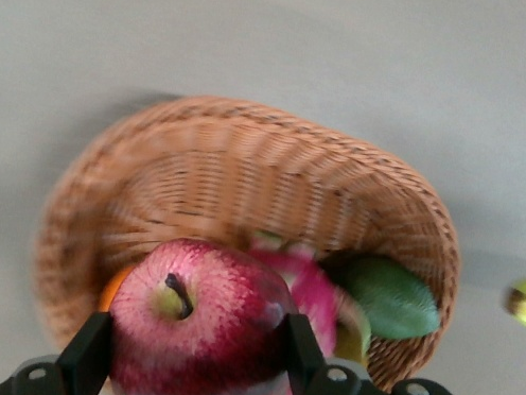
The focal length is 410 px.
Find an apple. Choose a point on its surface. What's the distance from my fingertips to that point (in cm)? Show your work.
Where the fingertips would meet: pixel (198, 346), depth ≈ 16.4 cm
Apple: pixel (197, 371), depth ≈ 13.0 cm
Ahead = object depth - fingertip depth = 13.0 - 16.4 = -3.4 cm
Right of the fingertips ≈ 0.2 cm
Down from the fingertips ≈ -0.5 cm
Distance = √(ahead² + right² + down²) = √((-3.4)² + 0.2² + (-0.5)²) = 3.4 cm
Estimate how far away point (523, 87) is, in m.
0.40
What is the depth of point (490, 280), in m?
0.45
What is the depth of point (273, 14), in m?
0.33
